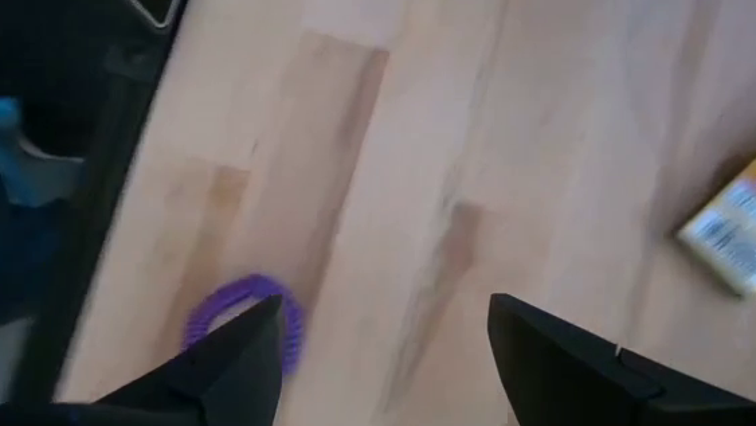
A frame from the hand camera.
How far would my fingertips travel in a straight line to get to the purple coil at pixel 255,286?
8.7 cm
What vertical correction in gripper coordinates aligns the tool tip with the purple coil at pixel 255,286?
2.7 cm down
